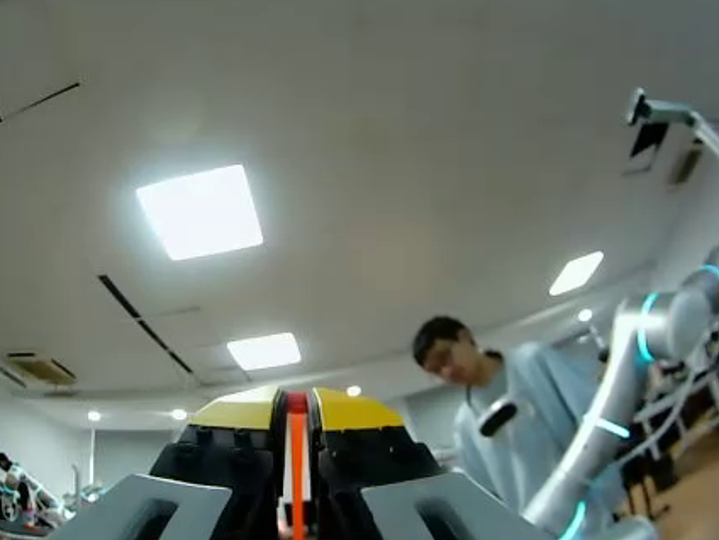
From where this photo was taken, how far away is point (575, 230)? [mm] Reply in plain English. The camera is separated from point (575, 230) by 3168 millimetres.
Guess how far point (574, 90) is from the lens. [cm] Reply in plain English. The distance between the lens and point (574, 90) is 180.2 centimetres.
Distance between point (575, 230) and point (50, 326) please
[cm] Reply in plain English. The estimated distance from point (50, 326) to point (575, 230) is 502.6 centimetres.
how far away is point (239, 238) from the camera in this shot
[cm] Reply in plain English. From the viewpoint of this photo, point (239, 238) is 204.3 centimetres away.
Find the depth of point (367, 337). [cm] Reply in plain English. Point (367, 337) appears at a camera distance of 358.8 centimetres.
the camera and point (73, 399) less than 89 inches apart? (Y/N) N
